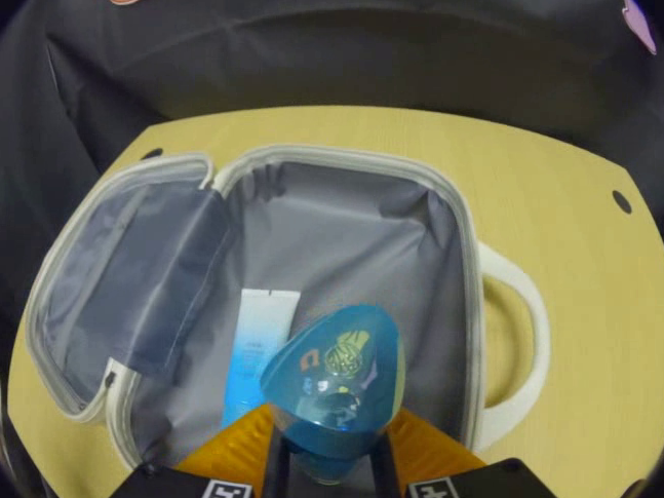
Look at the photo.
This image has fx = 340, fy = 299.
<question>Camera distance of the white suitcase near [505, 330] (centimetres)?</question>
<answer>27.2 centimetres.</answer>
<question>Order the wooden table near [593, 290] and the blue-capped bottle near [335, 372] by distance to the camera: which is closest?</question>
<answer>The blue-capped bottle.</answer>
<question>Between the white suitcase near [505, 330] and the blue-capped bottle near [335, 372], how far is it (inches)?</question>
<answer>9.6 inches.</answer>
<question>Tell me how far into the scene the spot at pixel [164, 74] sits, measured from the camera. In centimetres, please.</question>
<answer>48.7 centimetres.</answer>
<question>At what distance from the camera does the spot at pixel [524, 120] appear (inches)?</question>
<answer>21.3 inches.</answer>
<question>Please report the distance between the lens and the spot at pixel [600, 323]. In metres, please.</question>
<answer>0.262 metres.</answer>
